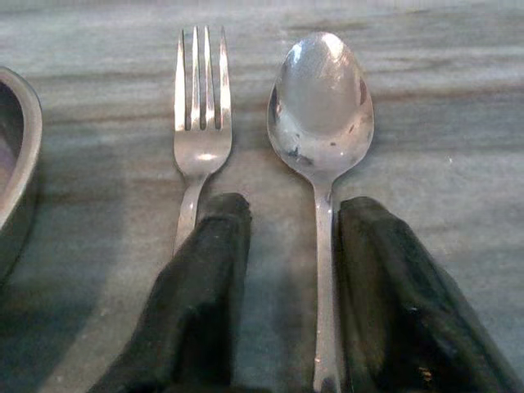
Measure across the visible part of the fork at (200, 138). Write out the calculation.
Actual size ≈ 2.1 cm
Edge pixels: (174, 138), (231, 138)
Size in the image = 231 - 174 = 57 px
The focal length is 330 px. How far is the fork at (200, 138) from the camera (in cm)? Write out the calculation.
Depth = focal length · actual size / size in the image = 330 · 2.1 / 57 = 12.2 cm
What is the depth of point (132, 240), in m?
0.098
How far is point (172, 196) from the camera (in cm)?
10.8
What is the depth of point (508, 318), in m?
0.079
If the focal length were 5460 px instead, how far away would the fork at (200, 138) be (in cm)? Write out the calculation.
Depth = focal length · actual size / size in the image = 5460 · 2.1 / 57 = 201.2 cm
